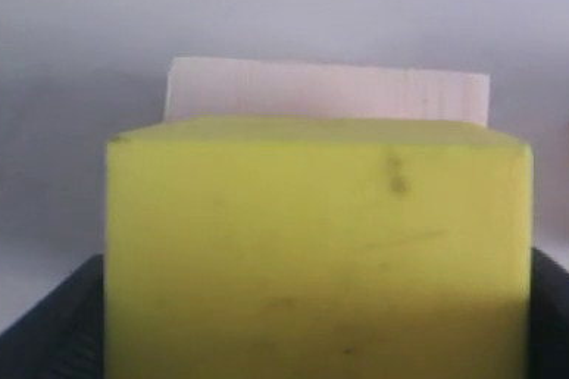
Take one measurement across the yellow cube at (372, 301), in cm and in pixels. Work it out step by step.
True span ≈ 5.4 cm
Edge pixels: (106, 301), (527, 301)
Apparent span = 527 − 106 = 421 px
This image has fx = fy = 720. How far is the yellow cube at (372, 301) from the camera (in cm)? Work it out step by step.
Depth = focal length × true span ÷ apparent span = 720 × 5.4 ÷ 421 = 9.2 cm
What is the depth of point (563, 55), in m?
0.251
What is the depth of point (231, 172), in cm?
9.2
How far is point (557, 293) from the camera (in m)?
0.094
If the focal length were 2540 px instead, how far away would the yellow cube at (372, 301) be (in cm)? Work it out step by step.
Depth = focal length × true span ÷ apparent span = 2540 × 5.4 ÷ 421 = 32.6 cm
